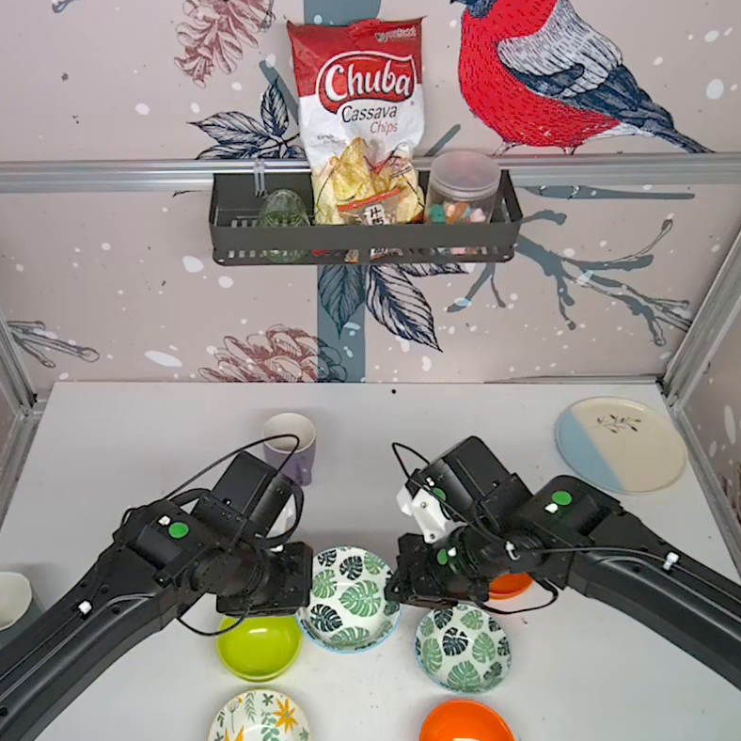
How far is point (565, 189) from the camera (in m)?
1.012
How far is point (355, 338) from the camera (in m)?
1.218
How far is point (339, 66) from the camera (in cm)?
79.2
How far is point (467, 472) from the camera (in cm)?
60.5
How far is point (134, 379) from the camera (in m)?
1.253
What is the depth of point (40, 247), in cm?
105.6
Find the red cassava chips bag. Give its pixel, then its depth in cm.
(360, 85), 80.4 cm
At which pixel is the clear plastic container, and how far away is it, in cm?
(464, 182), 83.0 cm
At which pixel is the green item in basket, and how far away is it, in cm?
(274, 213), 93.4 cm
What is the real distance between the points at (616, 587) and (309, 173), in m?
0.618
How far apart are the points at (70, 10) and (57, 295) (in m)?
0.420
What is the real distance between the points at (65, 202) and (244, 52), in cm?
34.5
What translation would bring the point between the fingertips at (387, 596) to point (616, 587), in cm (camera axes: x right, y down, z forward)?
14.6, -6.3, -25.4
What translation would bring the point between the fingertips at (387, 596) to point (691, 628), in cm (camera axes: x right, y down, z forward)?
18.4, -4.1, -28.8
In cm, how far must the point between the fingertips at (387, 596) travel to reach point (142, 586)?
34.8
